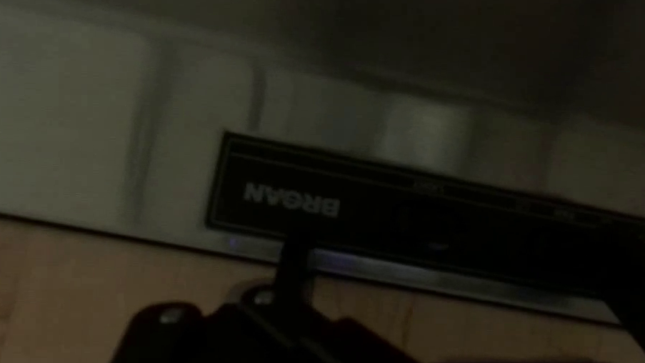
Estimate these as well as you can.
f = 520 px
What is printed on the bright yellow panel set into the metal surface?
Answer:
The panel is black rather than yellow, and it has upside-down lettering that looks like BRGAN.
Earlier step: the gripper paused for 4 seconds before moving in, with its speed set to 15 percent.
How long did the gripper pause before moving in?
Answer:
4 seconds
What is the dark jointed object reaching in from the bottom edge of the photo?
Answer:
It looks like part of the gripper.
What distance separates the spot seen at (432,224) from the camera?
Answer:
16.5 centimetres
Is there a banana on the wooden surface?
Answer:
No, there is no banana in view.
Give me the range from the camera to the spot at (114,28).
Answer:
16.5 centimetres
